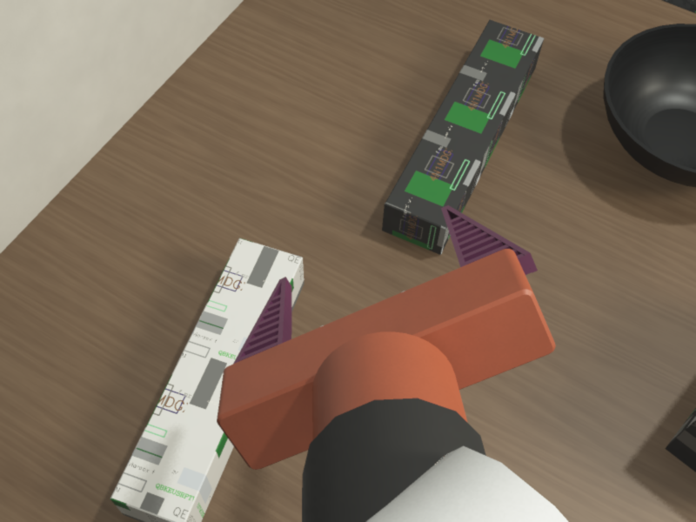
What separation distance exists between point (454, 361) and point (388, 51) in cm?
46.6

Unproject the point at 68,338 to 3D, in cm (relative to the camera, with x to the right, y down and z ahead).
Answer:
(-18.9, 5.3, 56.5)

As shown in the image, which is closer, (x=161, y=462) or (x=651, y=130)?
(x=161, y=462)

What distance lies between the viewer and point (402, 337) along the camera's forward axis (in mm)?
279

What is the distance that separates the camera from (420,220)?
579 mm

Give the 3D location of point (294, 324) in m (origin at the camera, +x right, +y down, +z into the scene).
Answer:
(-0.037, 0.043, 0.573)

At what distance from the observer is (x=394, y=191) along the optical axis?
0.588 metres

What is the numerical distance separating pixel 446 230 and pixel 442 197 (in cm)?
2.4

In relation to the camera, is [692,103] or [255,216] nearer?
[255,216]

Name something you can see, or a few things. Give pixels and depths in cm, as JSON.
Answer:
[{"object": "box", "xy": [189, 402], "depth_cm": 50.3}]

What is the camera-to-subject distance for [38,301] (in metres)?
0.579

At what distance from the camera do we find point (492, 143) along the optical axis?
63.0 cm

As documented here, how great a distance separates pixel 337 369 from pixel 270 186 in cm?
37.5

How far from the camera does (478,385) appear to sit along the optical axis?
552 millimetres

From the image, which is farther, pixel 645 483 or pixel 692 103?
pixel 692 103

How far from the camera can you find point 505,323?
0.936ft

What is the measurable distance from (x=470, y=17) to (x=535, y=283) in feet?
0.876

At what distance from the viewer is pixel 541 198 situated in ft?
2.069
